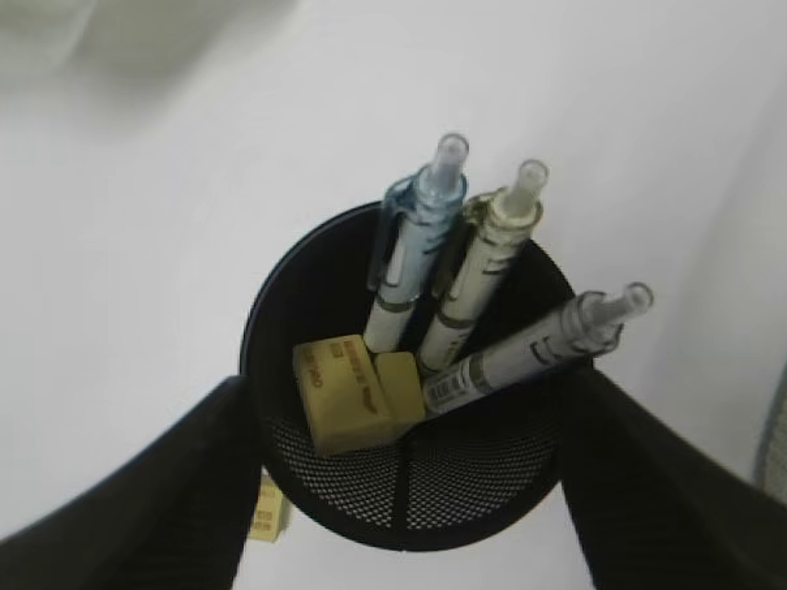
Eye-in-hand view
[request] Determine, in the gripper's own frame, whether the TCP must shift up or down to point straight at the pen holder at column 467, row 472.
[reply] down
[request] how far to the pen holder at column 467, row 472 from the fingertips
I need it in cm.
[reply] 6.2
